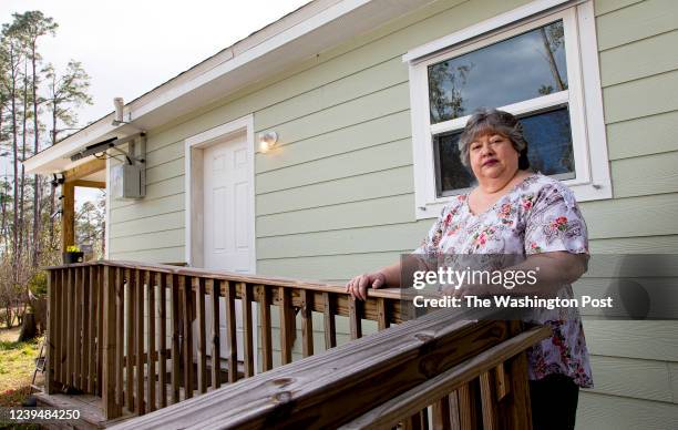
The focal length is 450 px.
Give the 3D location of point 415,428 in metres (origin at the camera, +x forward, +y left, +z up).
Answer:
(1.21, -0.21, -0.57)

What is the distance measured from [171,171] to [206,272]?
2.89 m

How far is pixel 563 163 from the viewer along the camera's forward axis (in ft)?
7.24

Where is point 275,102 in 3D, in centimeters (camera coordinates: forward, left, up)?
(372, 53, 93)

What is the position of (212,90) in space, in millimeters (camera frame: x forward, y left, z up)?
(4043, 1144, 1124)

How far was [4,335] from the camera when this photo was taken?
823cm

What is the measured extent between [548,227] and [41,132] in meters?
17.7

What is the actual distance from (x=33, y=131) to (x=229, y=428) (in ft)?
58.7

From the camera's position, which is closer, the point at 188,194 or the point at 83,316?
the point at 83,316

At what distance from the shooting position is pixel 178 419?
21.2 inches

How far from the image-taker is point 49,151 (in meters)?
6.18

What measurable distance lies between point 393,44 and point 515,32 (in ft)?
2.67

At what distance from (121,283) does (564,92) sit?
8.85ft

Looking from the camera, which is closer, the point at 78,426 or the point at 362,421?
the point at 362,421

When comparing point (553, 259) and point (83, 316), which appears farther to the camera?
point (83, 316)

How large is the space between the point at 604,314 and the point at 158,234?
4195 mm

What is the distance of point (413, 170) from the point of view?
9.09ft

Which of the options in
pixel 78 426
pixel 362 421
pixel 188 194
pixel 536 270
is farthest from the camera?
pixel 188 194

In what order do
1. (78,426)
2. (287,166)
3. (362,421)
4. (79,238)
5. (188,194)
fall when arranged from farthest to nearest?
(79,238) > (188,194) > (287,166) > (78,426) > (362,421)

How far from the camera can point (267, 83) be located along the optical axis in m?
3.79

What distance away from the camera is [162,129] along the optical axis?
484 cm

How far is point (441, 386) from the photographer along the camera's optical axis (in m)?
0.83

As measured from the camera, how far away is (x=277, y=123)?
3.68 metres
